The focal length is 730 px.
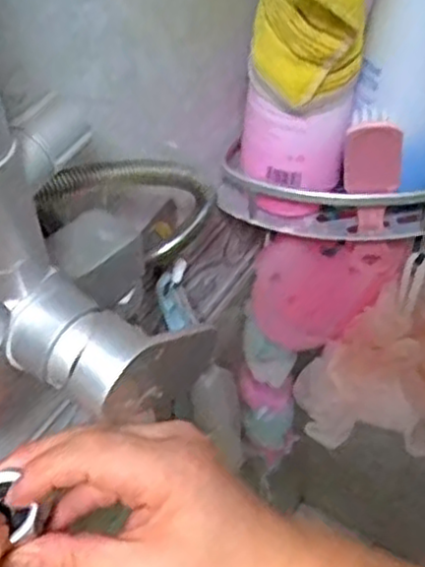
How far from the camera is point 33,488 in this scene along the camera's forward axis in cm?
32.3

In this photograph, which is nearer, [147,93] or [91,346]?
[91,346]

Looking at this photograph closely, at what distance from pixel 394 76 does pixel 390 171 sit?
0.194 feet

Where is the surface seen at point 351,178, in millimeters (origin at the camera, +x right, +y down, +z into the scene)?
(88, -66, 454)

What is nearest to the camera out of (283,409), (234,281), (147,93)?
(147,93)

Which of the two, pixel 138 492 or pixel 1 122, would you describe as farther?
pixel 138 492

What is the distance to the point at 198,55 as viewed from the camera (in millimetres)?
441

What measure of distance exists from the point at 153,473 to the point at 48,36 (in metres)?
0.201

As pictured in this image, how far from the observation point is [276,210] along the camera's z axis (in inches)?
20.01

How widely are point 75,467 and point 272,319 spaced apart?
0.898 feet

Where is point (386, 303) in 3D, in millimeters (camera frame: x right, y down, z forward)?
(127, 15, 530)

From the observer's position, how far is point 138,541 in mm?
331

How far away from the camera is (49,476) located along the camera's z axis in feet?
1.053

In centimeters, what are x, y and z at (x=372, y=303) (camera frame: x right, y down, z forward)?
(11.9, 1.5, 53.9)

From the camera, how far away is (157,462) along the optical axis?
1.058ft

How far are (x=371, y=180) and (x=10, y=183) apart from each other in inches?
9.76

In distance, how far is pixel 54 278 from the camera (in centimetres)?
33.8

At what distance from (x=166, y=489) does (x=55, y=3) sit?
0.722 feet

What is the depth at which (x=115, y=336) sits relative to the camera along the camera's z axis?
33.0 centimetres

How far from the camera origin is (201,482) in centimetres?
32.6

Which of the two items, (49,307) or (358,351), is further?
(358,351)

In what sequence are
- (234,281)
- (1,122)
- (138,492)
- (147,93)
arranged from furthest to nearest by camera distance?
(234,281) > (147,93) > (138,492) > (1,122)

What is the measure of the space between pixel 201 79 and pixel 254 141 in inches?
2.11
